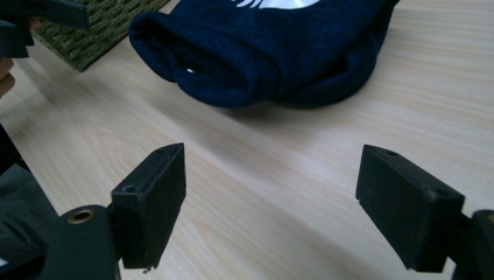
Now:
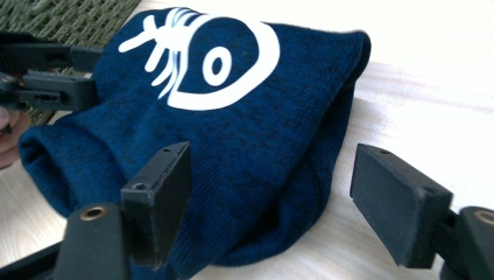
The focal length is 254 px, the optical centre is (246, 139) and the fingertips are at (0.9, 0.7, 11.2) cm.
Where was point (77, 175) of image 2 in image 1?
[196, 33]
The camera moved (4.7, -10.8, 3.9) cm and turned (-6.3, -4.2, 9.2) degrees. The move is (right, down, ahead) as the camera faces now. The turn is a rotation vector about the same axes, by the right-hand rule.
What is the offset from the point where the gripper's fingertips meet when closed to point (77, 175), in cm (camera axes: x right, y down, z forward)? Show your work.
Same point in image 1: (196, 33)
Lens distortion: small
With the camera's turn undone = (196, 33) rotated by (6.3, 4.2, -9.2) degrees = (194, 9)
Disparity in y = 9 − 175 = -166 px
Pixels from centre = 9 − 139 = -130 px
Depth = (focal length × move down − pixels from centre × move ahead) / disparity = (254 × (-10.8) − (-130) × 3.9) / (-166) = (-2743.2 − (-507)) / (-166) = -2236.2 / (-166) = 13.5 cm
Right of the camera = (x − centre x) × depth / focal length = (77 − 246) × 13.5 / 254 = -9.0 cm
Down from the camera = (y − centre y) × depth / focal length = (175 − 139) × 13.5 / 254 = 1.9 cm
Offset = (right, down, depth) − fingertips = (-9.0, 1.9, 13.5) − (0.9, 0.7, 11.2) = (-9.9, 1.2, 2.3) cm
Between the fingers? no
